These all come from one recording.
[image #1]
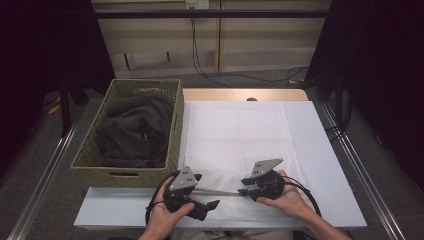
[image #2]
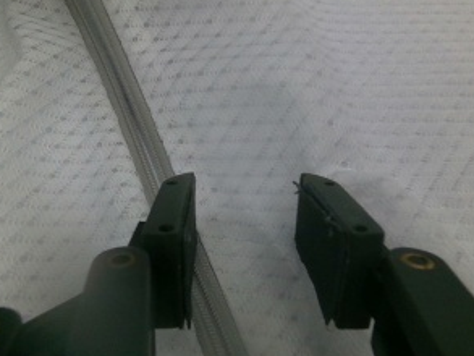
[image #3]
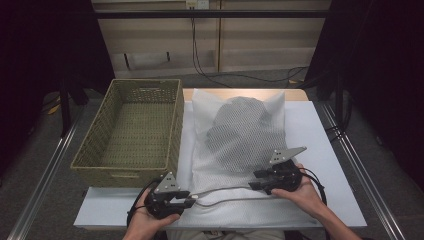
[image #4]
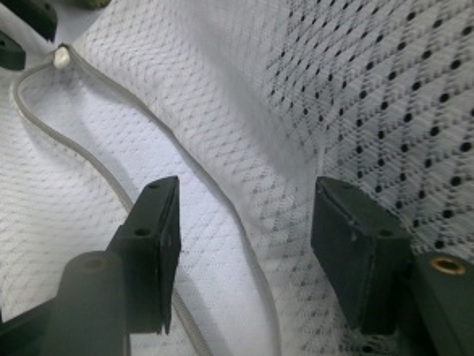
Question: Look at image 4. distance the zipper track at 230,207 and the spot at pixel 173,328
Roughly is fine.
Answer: My estimate is 2 in.

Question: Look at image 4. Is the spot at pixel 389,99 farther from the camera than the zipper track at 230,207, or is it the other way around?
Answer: It's the zipper track at 230,207.

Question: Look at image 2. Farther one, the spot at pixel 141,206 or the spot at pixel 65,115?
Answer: The spot at pixel 65,115 sits farther back.

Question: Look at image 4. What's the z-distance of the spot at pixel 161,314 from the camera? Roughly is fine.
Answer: Somewhere near 3 in.

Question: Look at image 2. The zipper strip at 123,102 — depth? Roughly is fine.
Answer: Its depth is about 5 in.

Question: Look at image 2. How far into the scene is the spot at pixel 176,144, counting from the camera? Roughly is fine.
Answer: Depth: 5 in.

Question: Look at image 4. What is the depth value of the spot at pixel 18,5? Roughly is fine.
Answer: Maybe 8 in.

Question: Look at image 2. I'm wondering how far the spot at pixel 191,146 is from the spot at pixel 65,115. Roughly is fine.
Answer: Somewhere around 2 in.

